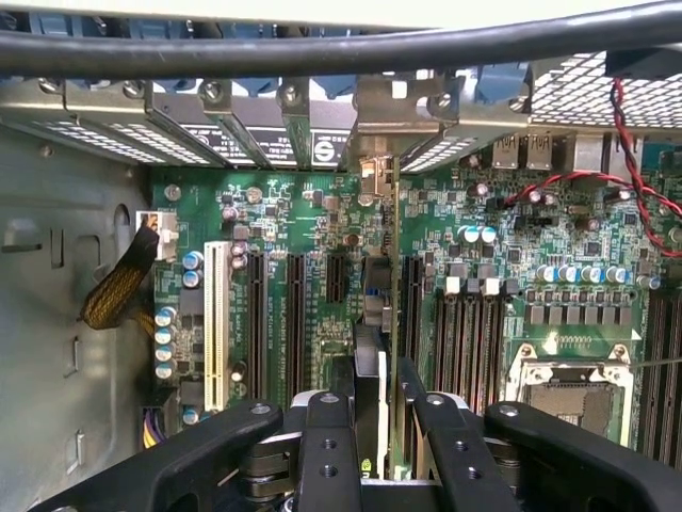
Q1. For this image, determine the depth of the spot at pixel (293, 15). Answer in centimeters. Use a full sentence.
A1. The spot at pixel (293, 15) lies at roughly 6.8 cm from the camera.

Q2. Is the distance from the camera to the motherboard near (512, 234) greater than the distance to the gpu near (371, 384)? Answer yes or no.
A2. yes

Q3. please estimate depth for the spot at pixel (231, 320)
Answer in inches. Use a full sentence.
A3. The camera is separated from the spot at pixel (231, 320) by 8.7 in.

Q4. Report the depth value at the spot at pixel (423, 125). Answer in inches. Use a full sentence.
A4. The distance between the lens and the spot at pixel (423, 125) is 4.5 in.

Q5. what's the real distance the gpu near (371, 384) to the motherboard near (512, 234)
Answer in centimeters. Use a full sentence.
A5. The actual distance between the gpu near (371, 384) and the motherboard near (512, 234) is close to 13.5 cm.

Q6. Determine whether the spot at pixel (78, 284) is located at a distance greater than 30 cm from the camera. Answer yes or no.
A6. no

